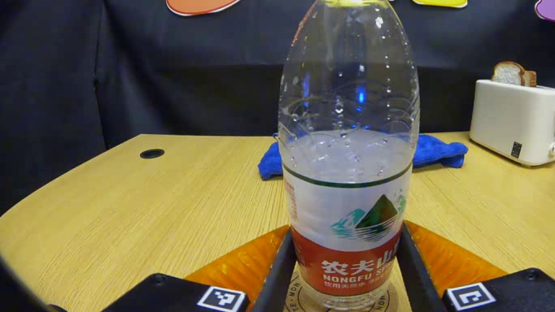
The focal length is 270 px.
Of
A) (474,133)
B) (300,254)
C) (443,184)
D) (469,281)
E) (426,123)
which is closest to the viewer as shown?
(469,281)

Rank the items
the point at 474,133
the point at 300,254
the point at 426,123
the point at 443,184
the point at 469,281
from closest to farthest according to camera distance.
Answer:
1. the point at 469,281
2. the point at 300,254
3. the point at 443,184
4. the point at 474,133
5. the point at 426,123

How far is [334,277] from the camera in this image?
11.6cm

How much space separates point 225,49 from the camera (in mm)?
537

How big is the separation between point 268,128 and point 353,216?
1.687 ft

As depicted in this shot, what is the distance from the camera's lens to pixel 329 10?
83 mm

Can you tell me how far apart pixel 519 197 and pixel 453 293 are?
0.292 m

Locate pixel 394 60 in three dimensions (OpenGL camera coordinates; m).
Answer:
(0.040, 0.038, -0.079)

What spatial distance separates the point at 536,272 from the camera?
2.06 inches

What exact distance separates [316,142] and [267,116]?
50.4 cm

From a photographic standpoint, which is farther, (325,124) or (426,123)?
(426,123)

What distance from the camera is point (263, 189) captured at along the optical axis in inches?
13.63

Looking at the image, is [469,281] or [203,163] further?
[203,163]

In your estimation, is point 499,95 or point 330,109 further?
point 499,95

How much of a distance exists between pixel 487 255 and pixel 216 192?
32.0cm

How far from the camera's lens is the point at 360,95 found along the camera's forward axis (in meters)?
0.081

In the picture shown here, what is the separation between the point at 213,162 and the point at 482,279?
16.62 inches

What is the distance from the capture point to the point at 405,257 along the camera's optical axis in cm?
11.0

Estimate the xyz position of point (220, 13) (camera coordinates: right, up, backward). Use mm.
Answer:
(-155, 358, -510)

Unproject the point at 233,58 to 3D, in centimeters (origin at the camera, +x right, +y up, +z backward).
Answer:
(-10.7, 23.8, -54.0)

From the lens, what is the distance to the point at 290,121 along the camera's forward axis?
97 mm

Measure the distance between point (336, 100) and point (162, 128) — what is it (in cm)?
68.5

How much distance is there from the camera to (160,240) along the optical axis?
24.0cm
